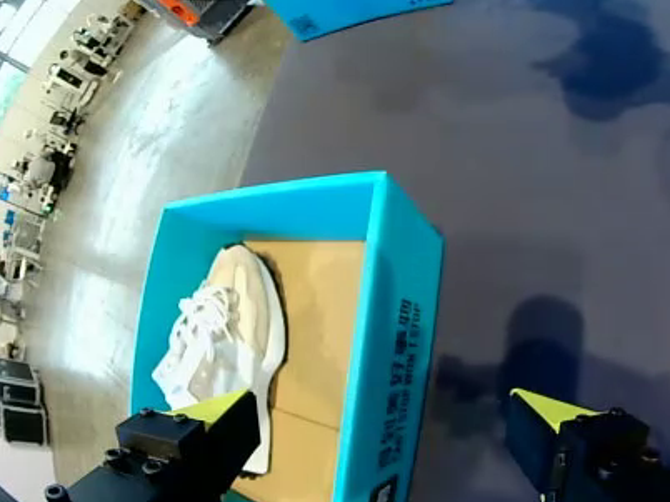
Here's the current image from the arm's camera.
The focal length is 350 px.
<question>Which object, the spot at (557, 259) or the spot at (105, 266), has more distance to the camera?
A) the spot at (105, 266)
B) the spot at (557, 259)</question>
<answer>A</answer>
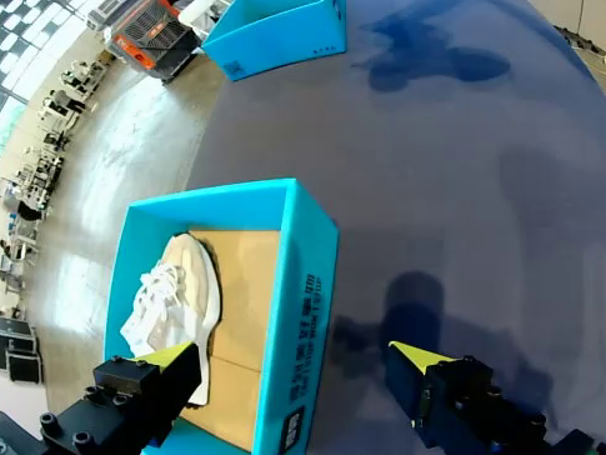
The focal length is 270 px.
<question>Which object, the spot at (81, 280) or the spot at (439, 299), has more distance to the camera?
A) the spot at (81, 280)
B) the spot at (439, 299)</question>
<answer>A</answer>
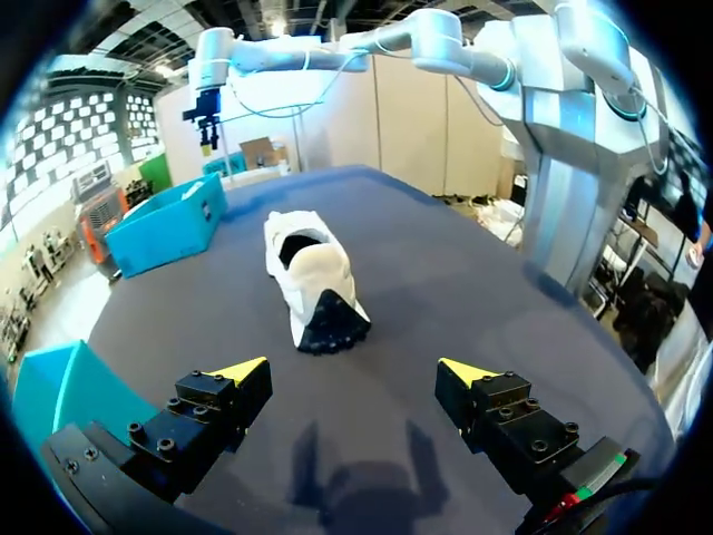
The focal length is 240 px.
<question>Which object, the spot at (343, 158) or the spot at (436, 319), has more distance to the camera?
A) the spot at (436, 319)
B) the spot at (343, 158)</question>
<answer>B</answer>
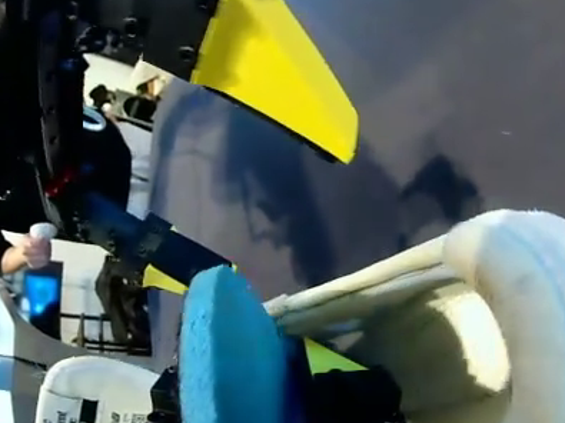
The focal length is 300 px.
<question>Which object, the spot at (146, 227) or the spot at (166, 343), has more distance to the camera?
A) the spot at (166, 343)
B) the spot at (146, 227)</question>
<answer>A</answer>
